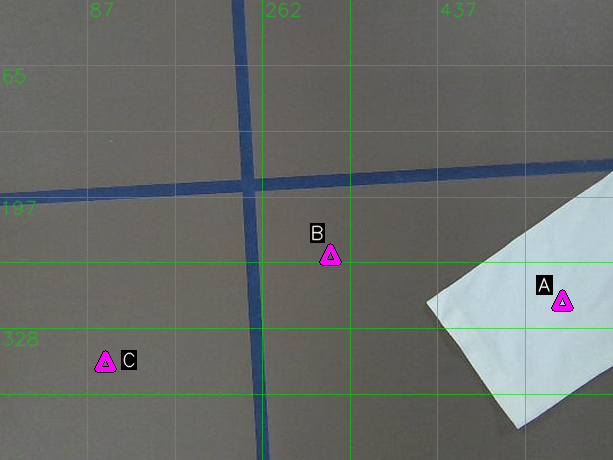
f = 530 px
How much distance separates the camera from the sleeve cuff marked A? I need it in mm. 419 mm.
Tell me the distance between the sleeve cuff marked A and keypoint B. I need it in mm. 185 mm.
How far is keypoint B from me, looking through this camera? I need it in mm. 415 mm.
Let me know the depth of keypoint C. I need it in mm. 404 mm.
